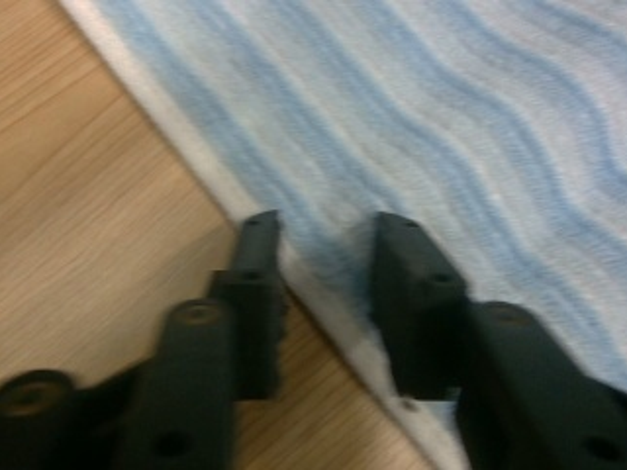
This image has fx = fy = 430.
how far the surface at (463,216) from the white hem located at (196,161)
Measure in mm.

About 75 mm apart.

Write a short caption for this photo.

Robot gripper over striped cloth on wood

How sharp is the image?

The image is soft and blurry, with little fine detail.

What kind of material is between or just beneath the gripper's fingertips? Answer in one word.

Fabric

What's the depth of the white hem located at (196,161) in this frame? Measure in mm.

The depth is 116 mm.

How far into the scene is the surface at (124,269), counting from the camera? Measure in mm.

It's 110 mm away.

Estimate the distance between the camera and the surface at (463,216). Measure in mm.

Estimated at 119 mm.

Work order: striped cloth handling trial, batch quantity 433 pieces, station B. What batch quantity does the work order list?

433 pieces

